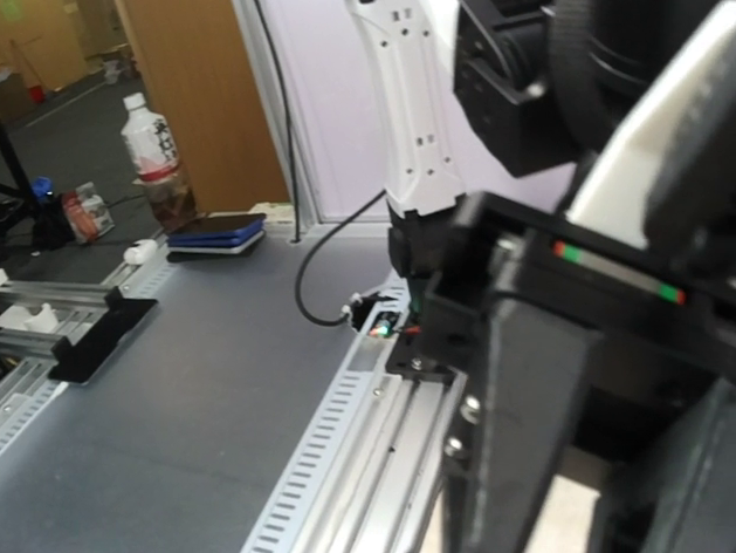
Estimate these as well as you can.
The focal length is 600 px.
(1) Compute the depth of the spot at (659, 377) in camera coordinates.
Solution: 4.4 in.
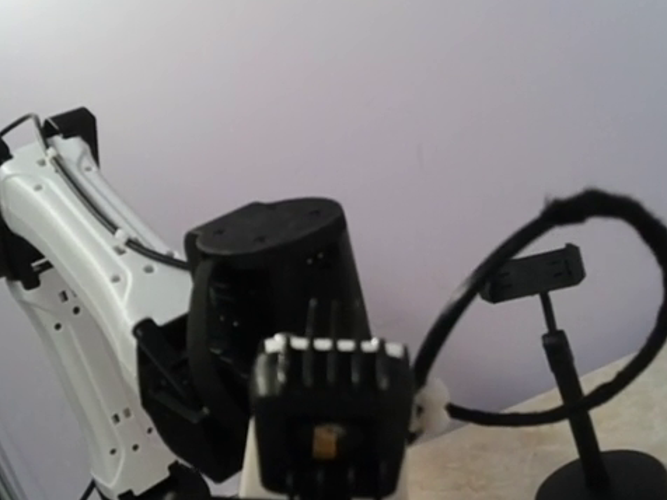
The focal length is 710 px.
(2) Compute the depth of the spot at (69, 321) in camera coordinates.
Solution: 19.4 in.
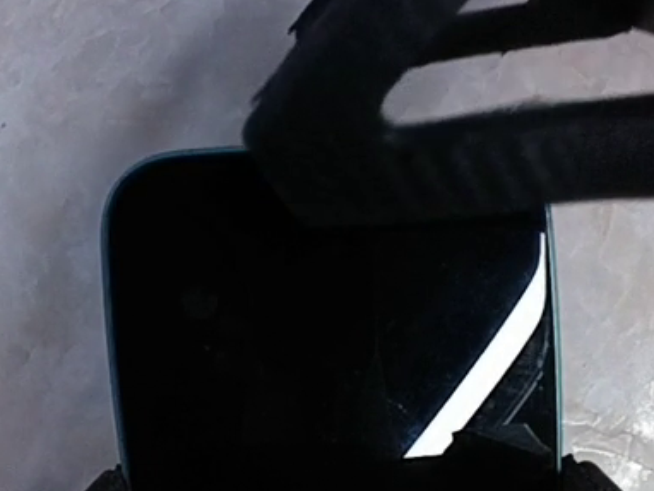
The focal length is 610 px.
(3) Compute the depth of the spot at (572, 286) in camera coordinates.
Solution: 8.1 in.
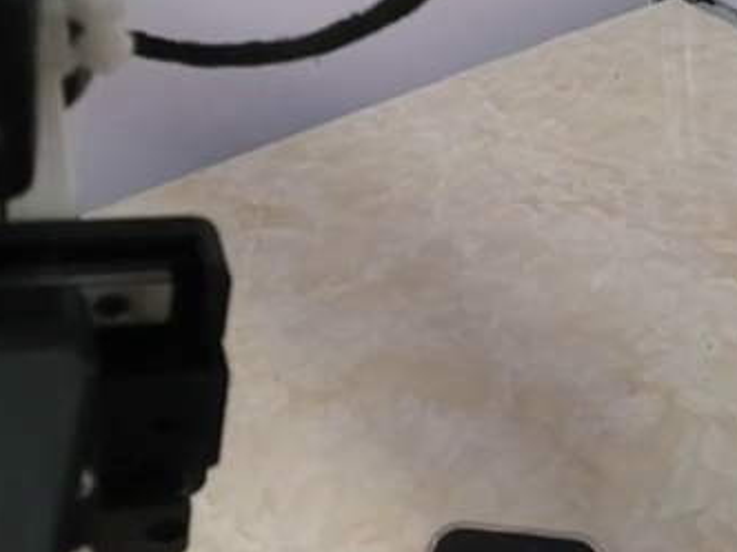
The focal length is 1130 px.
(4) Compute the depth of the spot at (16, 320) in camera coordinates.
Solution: 6.6 in.
